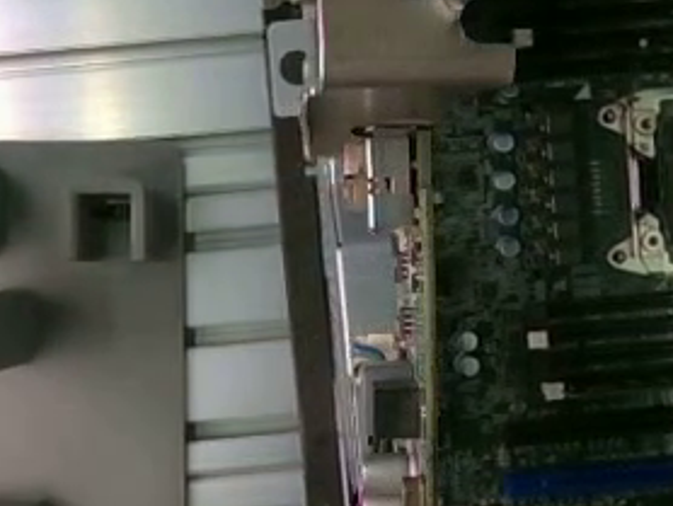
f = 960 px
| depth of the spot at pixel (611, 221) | 38.4 centimeters |
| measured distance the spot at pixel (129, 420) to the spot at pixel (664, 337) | 22.1 centimeters |
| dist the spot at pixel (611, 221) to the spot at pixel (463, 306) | 6.8 centimeters |
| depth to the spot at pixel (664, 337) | 38.3 centimeters |
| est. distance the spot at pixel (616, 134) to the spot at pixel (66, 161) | 22.2 centimeters |
